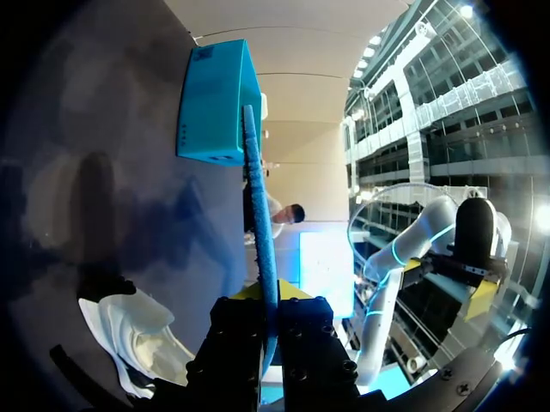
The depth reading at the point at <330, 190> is 2.38 m.
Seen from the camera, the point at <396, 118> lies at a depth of 4.03 m.
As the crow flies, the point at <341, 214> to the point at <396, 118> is 4.31 m.
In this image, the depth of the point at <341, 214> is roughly 2.36 m.
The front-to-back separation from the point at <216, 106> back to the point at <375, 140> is 4.68 m.
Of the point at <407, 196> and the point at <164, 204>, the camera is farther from the point at <407, 196>.
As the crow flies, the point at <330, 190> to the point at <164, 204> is 2.31 m.
